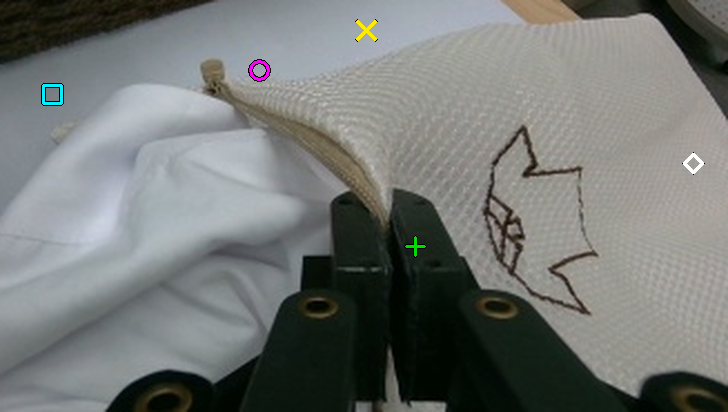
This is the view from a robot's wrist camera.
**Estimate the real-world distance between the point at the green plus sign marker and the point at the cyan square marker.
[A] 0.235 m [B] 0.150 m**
A

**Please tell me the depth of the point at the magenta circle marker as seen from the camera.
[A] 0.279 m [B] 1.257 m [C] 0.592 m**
A

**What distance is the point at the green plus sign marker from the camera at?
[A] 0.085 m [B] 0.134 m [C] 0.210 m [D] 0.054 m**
A

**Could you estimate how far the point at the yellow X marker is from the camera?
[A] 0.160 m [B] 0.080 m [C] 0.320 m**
C

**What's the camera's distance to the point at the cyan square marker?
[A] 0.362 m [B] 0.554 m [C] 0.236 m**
C

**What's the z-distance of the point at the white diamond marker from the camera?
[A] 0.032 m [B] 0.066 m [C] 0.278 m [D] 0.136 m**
C

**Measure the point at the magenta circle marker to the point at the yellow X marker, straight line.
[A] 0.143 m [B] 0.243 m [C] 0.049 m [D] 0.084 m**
D

